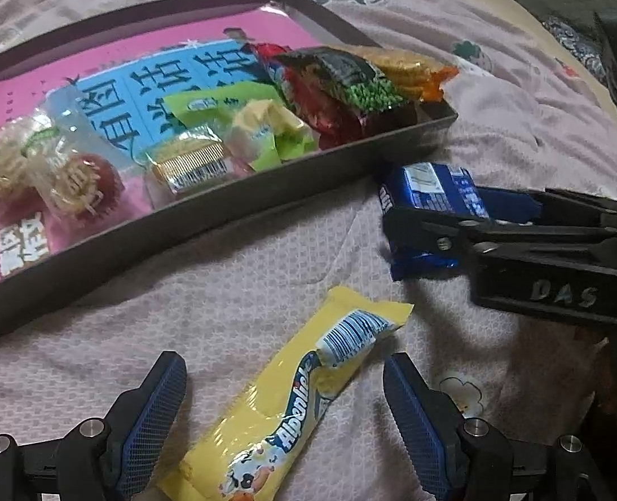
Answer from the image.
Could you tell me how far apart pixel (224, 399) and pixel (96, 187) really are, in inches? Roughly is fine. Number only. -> 4
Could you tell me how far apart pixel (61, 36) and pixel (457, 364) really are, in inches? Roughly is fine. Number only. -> 14
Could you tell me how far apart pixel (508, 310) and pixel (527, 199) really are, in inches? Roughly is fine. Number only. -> 4
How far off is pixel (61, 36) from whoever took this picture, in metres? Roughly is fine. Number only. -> 0.19
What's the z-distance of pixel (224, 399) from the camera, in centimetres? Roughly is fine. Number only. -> 12
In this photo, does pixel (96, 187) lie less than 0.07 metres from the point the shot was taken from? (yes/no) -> No.
